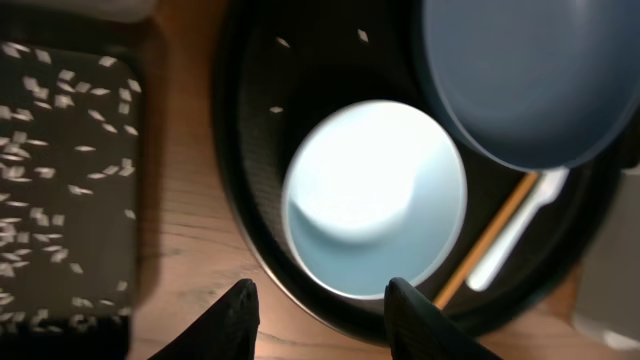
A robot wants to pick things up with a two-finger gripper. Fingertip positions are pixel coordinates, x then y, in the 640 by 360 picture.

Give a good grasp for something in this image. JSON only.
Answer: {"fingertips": [[341, 73], [373, 180]]}

